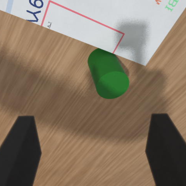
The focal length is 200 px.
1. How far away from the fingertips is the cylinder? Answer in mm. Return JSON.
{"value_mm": 137}
